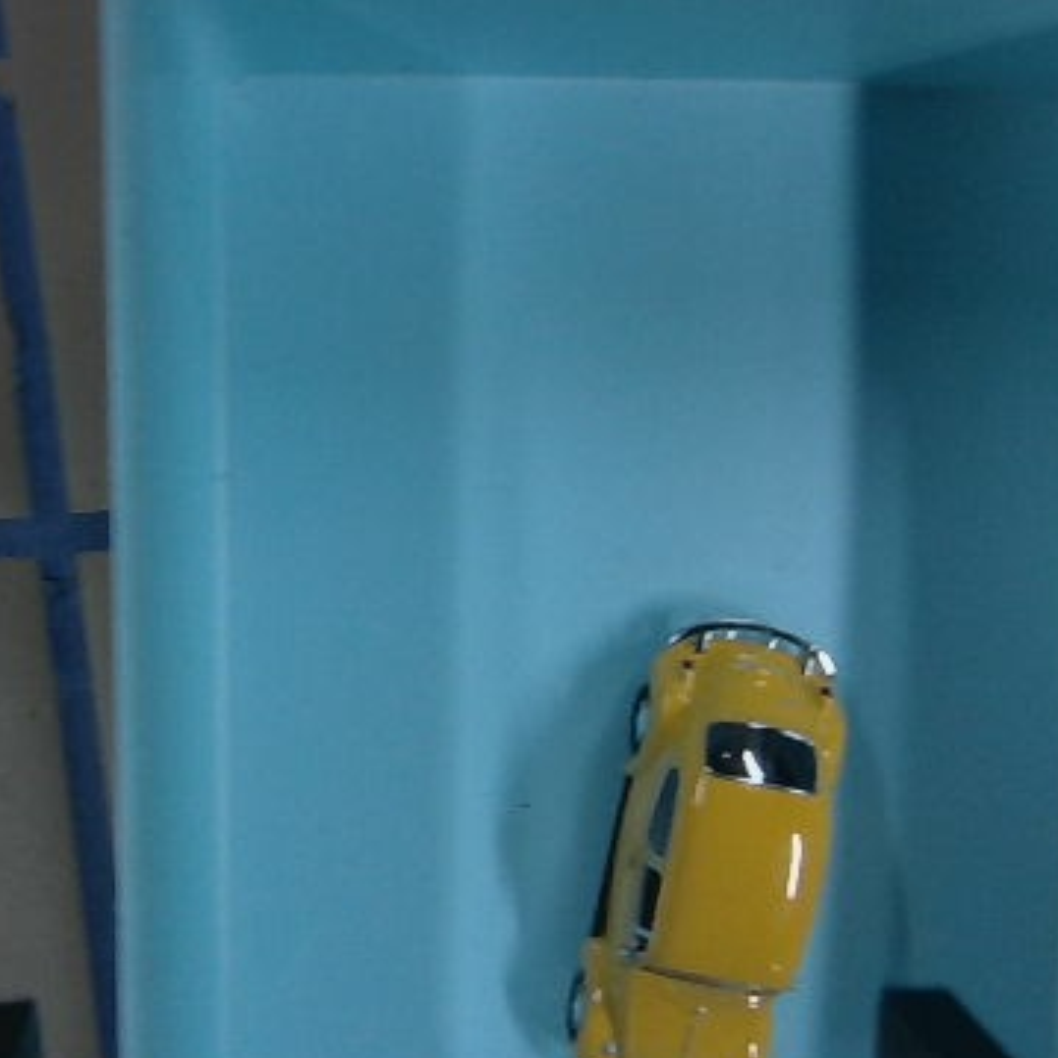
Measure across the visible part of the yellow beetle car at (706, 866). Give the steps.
Actual size ≈ 4.8 cm
Edge pixels: (612, 846), (819, 892)
Size in pixels = √((819 - 612)² + (892 - 846)²) = 212 px
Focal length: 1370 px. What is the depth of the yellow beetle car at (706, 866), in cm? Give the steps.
Distance = focal length × actual size / size in pixels = 1370 × 4.8 / 212 = 31.0 cm
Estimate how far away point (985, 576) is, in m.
0.349
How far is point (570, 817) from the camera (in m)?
0.353
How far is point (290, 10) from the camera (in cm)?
29.7
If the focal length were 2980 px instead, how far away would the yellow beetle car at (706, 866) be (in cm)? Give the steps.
Distance = focal length × actual size / size in pixels = 2980 × 4.8 / 212 = 67.5 cm
